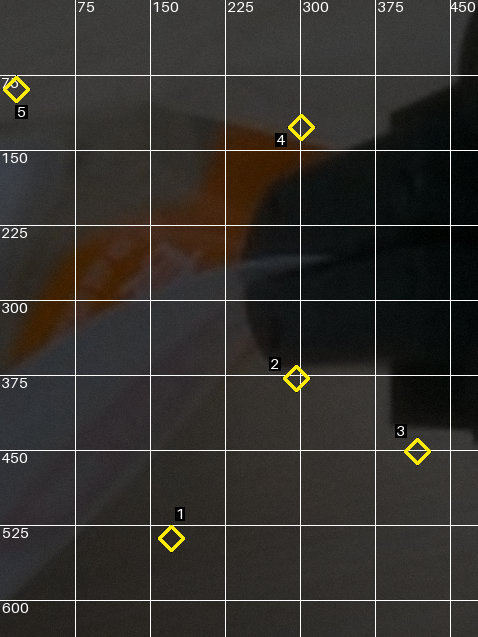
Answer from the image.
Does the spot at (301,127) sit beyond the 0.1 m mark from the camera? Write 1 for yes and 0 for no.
1
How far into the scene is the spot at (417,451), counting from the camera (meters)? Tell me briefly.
I'd estimate 0.220 m.
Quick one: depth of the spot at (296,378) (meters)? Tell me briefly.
It's roughly 0.227 m from the lens.
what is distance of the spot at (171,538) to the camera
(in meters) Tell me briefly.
0.223 m.
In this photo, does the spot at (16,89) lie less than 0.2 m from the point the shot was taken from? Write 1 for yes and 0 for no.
0
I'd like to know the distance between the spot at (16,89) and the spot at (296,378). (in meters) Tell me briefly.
It's about 0.096 m.
